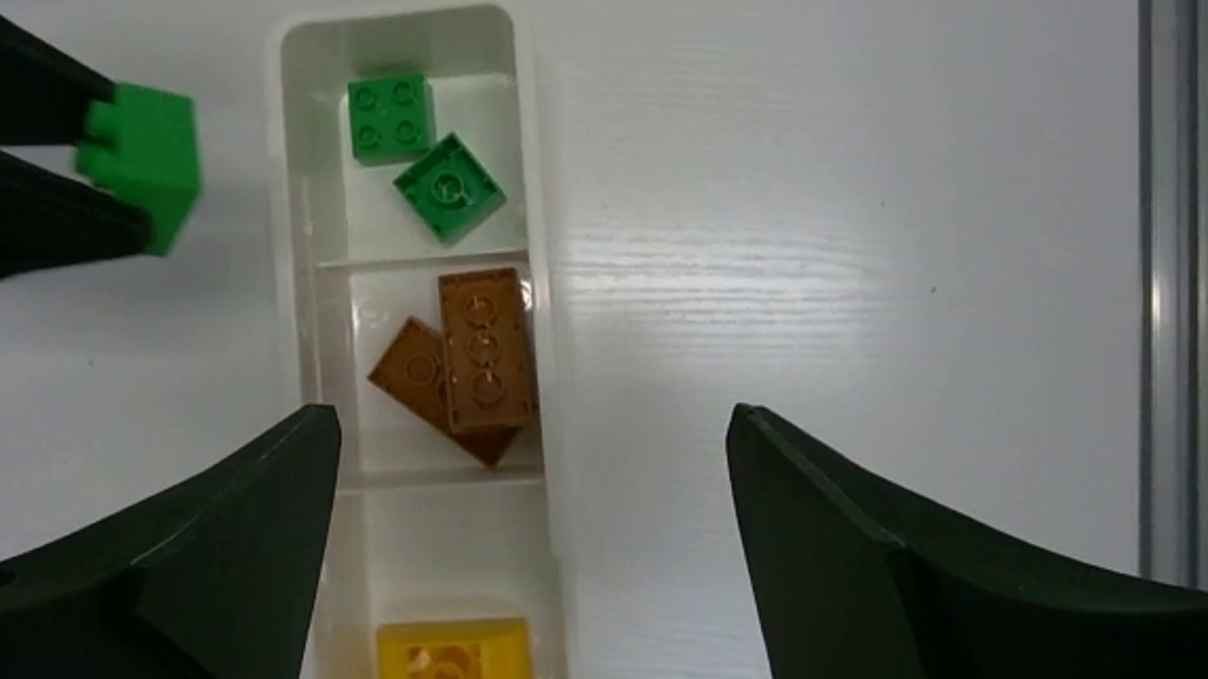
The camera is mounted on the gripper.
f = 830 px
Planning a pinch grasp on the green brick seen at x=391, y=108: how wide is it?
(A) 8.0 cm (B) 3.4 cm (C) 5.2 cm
B
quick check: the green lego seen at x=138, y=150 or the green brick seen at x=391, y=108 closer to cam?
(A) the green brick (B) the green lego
B
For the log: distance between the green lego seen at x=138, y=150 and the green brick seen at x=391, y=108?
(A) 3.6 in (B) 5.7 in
B
